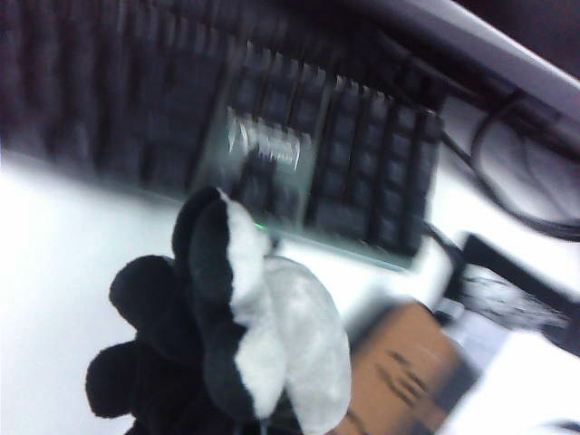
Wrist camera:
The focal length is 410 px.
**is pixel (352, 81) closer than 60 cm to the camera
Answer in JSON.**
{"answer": true}

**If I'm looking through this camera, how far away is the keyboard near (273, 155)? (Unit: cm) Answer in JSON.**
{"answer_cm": 24.5}

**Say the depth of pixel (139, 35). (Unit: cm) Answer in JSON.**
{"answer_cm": 23.6}

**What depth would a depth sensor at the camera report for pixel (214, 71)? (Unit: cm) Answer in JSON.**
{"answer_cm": 24.2}

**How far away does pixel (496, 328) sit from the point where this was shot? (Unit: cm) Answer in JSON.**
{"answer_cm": 29.7}

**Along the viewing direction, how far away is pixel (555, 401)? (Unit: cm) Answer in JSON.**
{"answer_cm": 29.2}

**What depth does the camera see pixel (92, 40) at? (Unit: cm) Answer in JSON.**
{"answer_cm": 23.0}

